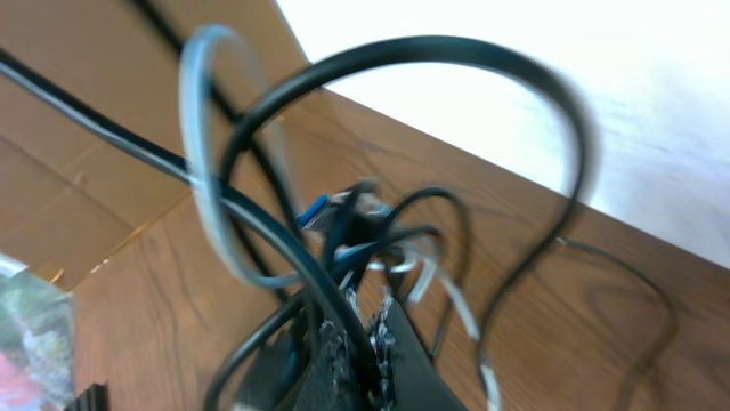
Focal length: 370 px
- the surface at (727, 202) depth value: 34.6 centimetres
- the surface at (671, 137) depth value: 34.4 centimetres
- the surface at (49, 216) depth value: 80.6 centimetres
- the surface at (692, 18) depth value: 27.1 centimetres
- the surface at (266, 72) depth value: 92.0 centimetres
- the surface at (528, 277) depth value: 47.7 centimetres
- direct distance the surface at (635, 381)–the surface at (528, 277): 14.9 centimetres
